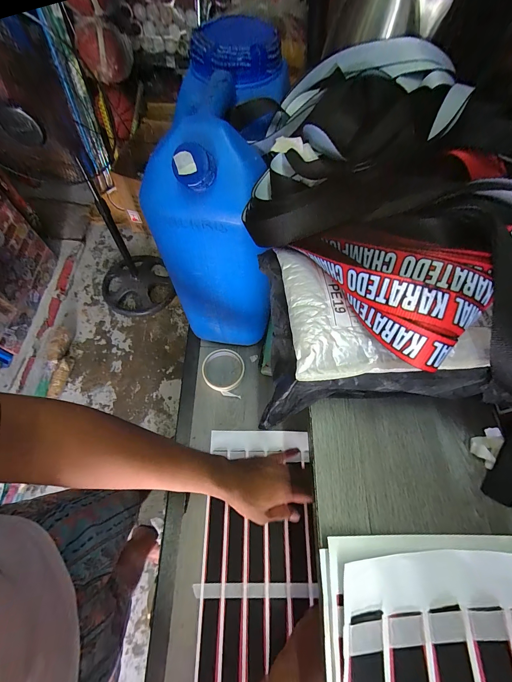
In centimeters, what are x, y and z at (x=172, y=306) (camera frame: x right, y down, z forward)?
(-48.4, -20.0, 167.0)

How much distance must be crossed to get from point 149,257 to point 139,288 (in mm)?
244

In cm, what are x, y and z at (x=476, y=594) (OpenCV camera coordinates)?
(17.7, 20.5, 23.2)

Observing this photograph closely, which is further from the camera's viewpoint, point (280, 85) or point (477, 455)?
point (280, 85)

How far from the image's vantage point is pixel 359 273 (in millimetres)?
199

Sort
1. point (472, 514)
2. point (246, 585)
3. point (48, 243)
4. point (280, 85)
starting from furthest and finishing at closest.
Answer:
point (48, 243), point (246, 585), point (280, 85), point (472, 514)

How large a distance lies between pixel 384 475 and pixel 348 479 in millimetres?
37

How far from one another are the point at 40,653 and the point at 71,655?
0.058m

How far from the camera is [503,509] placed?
0.907 feet

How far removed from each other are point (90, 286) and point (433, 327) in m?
1.896

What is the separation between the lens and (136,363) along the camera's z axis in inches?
58.77

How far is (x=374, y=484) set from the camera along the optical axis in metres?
0.278

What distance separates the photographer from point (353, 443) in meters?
0.295

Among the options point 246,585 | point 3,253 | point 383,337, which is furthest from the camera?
point 3,253

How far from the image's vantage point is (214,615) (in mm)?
448

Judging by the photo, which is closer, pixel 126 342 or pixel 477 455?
pixel 477 455

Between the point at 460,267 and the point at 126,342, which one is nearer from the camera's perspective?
the point at 460,267

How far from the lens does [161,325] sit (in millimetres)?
1589

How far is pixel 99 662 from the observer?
0.435 metres

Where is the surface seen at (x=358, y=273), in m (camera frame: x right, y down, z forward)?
(0.071, -0.047, 0.200)

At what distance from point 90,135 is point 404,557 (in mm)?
2532

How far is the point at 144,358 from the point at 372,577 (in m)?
1.458

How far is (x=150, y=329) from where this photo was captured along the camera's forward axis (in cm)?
157.3
